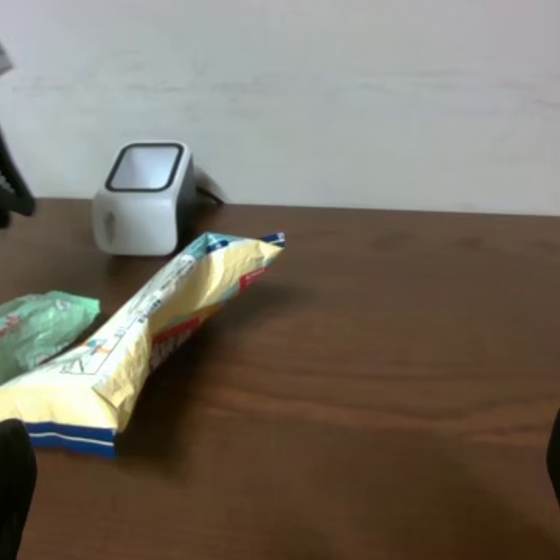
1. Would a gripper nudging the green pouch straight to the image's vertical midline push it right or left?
Right.
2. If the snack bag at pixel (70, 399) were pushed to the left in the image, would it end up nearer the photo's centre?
No.
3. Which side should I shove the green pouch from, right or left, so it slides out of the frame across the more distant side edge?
Left.
